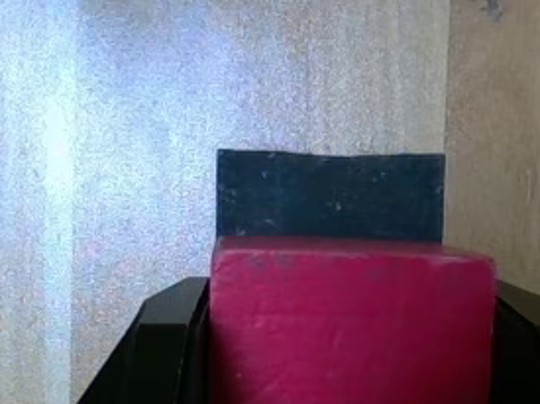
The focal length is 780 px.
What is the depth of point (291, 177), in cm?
17.3
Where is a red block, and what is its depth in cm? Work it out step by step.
Position in the image: (350, 373)
Edges: (210, 379), (487, 386)
Size in the image = √((487 − 210)² + (386 − 379)²) = 277 px
Actual size ≈ 4.2 cm
Depth = focal length × actual size ÷ size in the image = 780 × 4.2 ÷ 277 = 11.8 cm
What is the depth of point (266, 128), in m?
0.174
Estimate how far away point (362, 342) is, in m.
0.116
